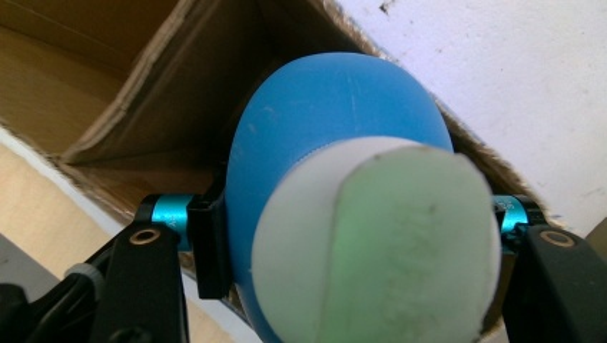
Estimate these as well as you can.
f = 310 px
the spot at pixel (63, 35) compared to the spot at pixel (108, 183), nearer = the spot at pixel (108, 183)
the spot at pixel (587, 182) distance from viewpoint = 258 mm
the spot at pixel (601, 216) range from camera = 261 mm
